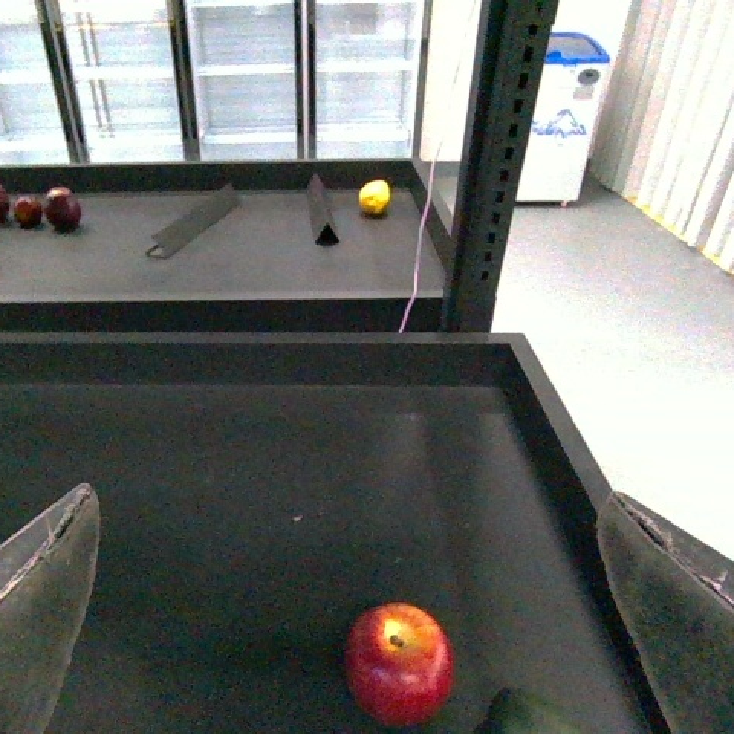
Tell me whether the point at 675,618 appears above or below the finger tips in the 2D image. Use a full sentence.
In the 2D image, the point at 675,618 is below the finger tips.
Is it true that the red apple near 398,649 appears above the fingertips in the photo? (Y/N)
N.
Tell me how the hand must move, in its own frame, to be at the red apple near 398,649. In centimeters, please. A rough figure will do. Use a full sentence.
The TCP reaches the red apple near 398,649 after a tool-frame translation of 6 cm right, 33 cm down and 21 cm forward.
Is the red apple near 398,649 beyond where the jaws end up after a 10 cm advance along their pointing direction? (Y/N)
Y
